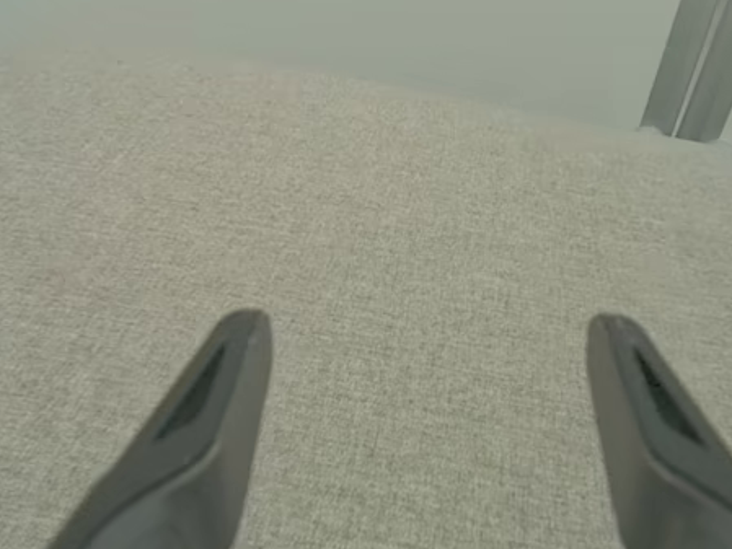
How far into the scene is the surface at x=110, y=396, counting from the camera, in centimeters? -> 23.1 cm, roughly.
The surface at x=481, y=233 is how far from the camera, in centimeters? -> Estimated at 30.9 cm.
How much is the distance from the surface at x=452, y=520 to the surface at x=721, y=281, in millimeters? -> Around 158 mm, point to point.
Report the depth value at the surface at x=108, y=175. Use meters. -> Looks like 0.329 m.
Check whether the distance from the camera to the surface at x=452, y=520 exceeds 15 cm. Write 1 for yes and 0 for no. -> 1
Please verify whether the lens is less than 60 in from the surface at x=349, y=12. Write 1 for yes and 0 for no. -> 1
